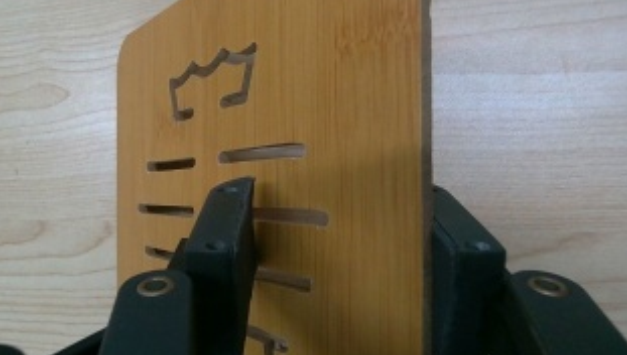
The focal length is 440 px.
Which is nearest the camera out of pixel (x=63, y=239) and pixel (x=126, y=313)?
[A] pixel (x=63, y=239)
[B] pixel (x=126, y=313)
[B] pixel (x=126, y=313)

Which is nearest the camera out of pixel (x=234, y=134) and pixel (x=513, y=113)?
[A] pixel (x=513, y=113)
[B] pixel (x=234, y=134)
[B] pixel (x=234, y=134)

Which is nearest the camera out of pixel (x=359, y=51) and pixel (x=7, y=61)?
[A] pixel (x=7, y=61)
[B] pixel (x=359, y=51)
[B] pixel (x=359, y=51)

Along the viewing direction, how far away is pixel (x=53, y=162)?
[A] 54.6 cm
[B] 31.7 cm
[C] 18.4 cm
[C] 18.4 cm

